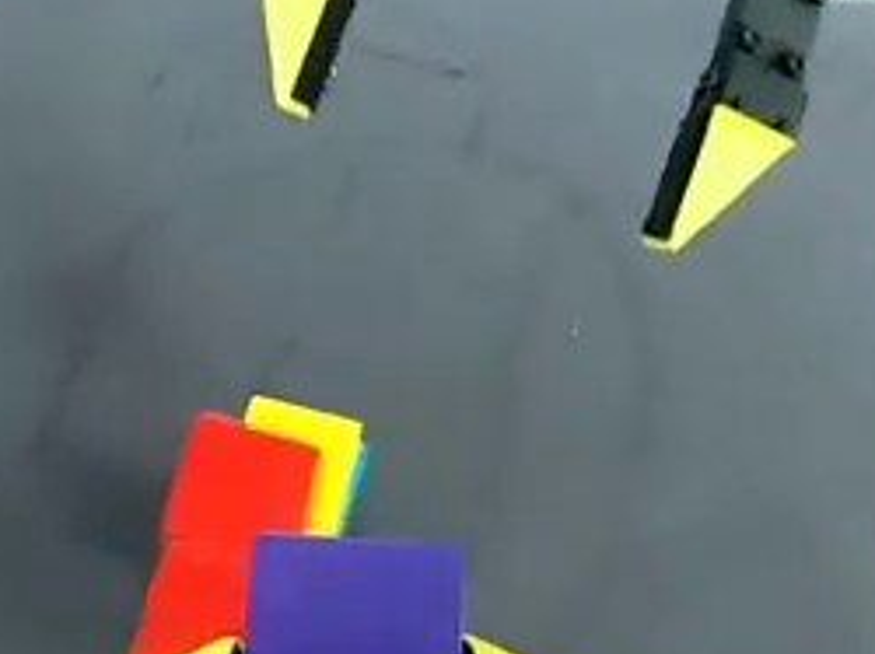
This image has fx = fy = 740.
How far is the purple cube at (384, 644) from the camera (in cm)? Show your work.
Actual size ≈ 3.0 cm
Opposite edges: (247, 638), (461, 648)
Size in pixels = √((461 - 247)² + (648 - 638)²) = 214 px
Depth = focal length · actual size / size in pixels = 740 · 3.0 / 214 = 10.4 cm
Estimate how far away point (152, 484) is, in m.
0.281
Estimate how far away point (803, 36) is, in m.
0.134
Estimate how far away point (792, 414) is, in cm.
29.0
